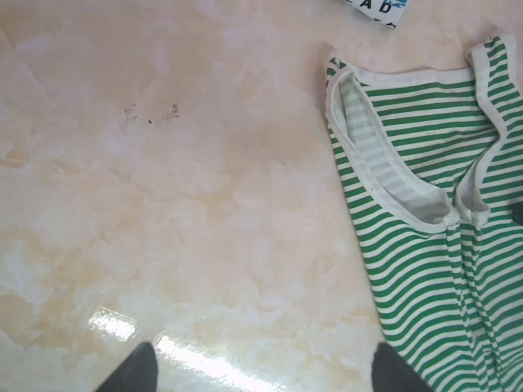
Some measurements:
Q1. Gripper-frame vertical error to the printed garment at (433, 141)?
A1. up 0.5 cm

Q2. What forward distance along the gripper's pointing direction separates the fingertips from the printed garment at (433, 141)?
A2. 20.4 cm

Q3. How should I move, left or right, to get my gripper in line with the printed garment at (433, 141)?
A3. right

